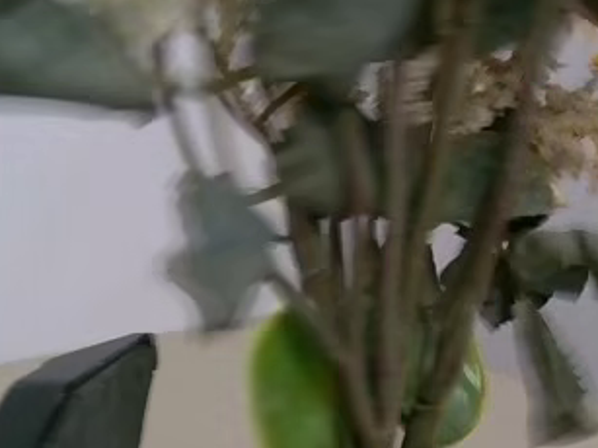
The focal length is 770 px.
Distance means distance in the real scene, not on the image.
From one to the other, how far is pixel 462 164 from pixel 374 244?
0.023 metres

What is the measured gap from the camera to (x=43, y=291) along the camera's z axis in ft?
2.017

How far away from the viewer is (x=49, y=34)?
141 mm

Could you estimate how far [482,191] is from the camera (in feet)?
0.474

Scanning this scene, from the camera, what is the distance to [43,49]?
0.460 ft

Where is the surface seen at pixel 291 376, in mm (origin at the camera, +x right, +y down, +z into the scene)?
(-2, 35, 173)

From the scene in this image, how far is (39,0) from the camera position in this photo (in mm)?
140

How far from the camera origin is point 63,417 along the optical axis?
0.240 ft

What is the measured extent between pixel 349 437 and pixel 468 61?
0.273 ft

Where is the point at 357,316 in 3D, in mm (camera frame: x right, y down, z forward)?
(12, 19, 156)

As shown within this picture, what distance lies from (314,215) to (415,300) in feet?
0.089

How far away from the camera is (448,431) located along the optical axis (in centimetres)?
17.5

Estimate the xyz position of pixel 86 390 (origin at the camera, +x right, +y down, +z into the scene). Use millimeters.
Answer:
(-22, 17, 79)

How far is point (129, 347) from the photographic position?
0.096m

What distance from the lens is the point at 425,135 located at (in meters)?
0.143
